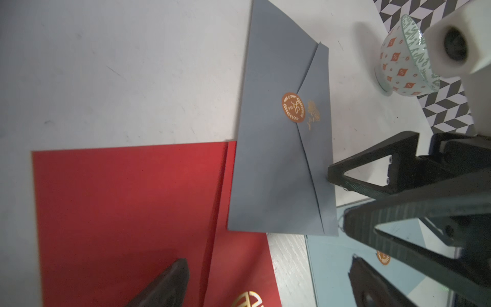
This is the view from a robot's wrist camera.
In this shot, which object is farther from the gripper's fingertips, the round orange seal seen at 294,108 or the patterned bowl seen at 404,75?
patterned bowl
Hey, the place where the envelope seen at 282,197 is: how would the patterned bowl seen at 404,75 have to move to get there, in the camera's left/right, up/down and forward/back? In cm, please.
left by 19.2, down by 15.0, back by 10.5
